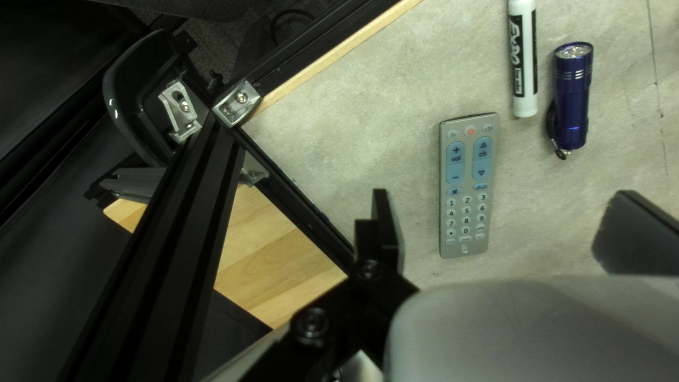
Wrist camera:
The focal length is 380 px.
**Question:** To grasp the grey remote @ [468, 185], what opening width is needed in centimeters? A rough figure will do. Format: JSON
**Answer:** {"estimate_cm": 5}

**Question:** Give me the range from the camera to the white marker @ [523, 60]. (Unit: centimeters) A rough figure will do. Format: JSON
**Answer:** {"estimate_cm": 28}

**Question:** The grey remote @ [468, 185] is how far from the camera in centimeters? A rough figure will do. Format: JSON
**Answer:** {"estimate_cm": 34}

